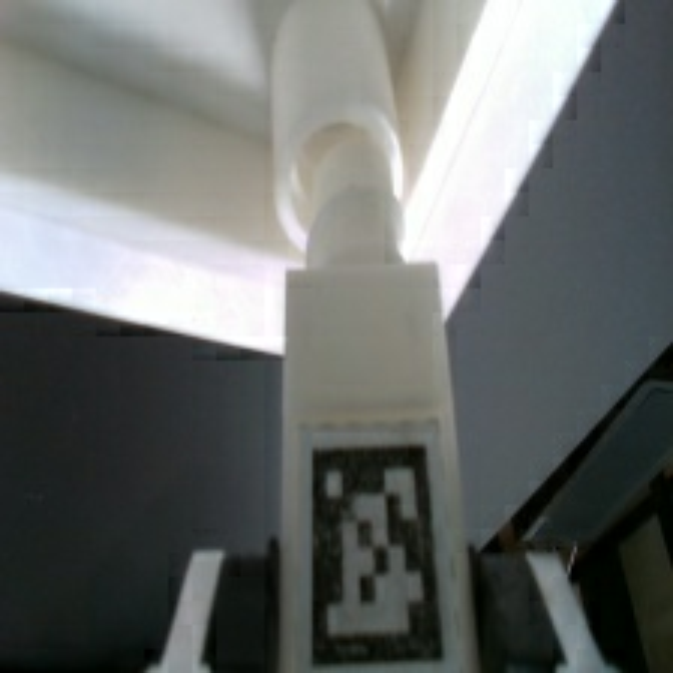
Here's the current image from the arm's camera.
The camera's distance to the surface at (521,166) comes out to 121 millimeters.
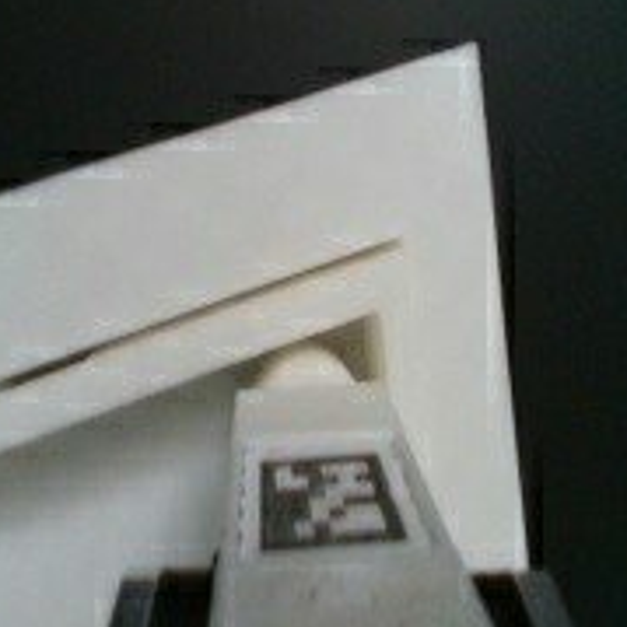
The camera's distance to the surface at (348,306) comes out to 117 millimeters.
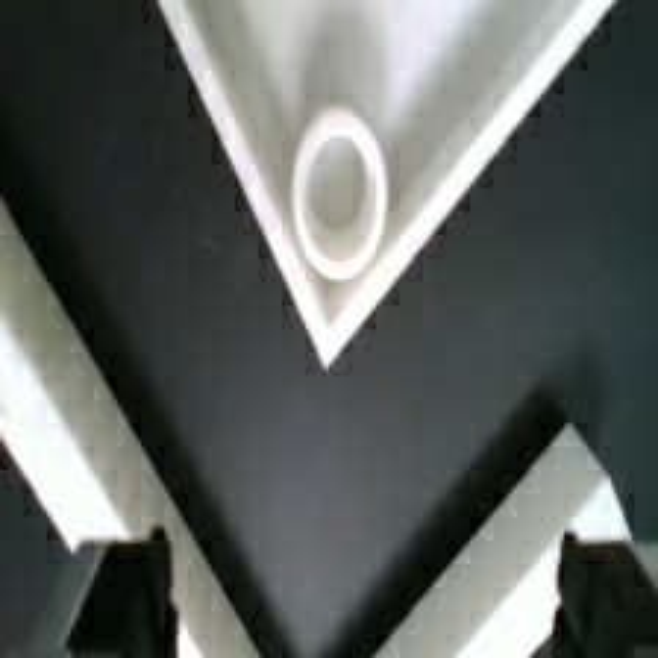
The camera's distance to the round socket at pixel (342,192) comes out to 184 millimeters.
